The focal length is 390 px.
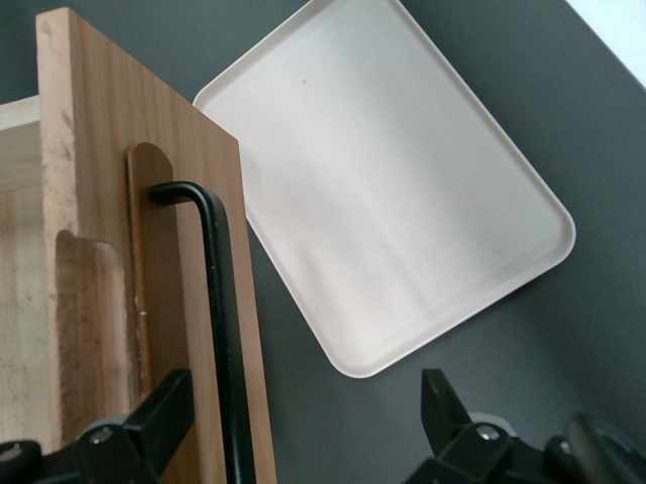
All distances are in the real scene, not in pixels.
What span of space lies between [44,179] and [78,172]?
0.041ft

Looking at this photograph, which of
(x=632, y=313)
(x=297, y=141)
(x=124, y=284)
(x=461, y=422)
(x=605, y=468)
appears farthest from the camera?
(x=297, y=141)

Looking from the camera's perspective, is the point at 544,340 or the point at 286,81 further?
the point at 286,81

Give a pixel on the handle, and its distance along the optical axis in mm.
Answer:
(224, 333), 153 mm

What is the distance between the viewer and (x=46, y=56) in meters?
0.14

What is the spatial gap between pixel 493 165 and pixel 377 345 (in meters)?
0.22

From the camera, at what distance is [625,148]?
358 millimetres

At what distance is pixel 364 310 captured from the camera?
1.336 feet

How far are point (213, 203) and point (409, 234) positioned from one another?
0.27 metres

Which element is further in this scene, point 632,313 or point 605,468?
point 632,313

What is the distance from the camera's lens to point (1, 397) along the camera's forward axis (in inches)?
9.95

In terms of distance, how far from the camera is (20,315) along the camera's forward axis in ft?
0.84

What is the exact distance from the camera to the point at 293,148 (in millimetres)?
443

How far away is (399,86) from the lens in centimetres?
41.7

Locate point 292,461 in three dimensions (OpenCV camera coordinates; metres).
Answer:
(-0.038, 0.236, 0.415)

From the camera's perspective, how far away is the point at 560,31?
38.0 cm

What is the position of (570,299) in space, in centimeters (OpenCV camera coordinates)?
(22.7, 5.4, 36.0)

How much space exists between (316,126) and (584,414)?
1.275 feet
